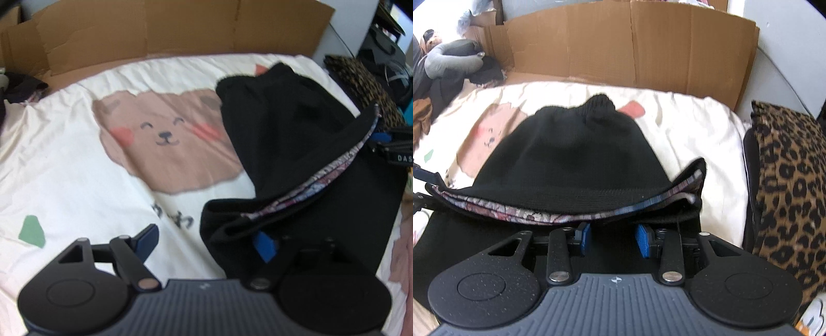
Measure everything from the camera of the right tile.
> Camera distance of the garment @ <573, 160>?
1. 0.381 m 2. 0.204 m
2.
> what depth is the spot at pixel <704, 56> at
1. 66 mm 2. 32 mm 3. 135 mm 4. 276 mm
4.
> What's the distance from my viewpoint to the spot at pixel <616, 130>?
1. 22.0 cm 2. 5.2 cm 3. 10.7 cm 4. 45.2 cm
1.
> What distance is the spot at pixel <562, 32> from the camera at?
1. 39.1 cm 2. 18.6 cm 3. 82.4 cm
1.
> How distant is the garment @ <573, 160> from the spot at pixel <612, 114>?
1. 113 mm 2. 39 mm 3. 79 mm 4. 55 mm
3.
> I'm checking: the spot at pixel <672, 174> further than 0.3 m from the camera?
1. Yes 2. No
2.
